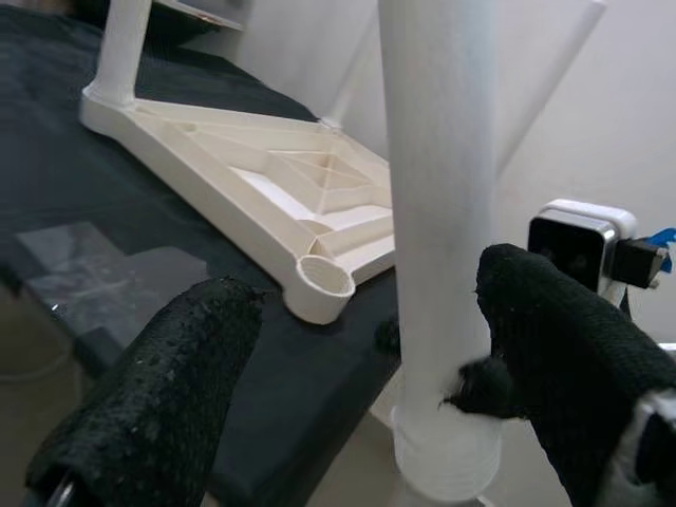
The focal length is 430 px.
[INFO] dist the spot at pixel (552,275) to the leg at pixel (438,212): 8.7cm
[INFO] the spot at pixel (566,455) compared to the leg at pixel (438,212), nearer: The spot at pixel (566,455)
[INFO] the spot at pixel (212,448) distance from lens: 7.1cm
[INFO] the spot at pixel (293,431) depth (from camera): 29.6cm
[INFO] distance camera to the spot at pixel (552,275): 8.2cm
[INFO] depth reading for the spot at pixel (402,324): 19.4cm
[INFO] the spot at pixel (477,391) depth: 18.5cm
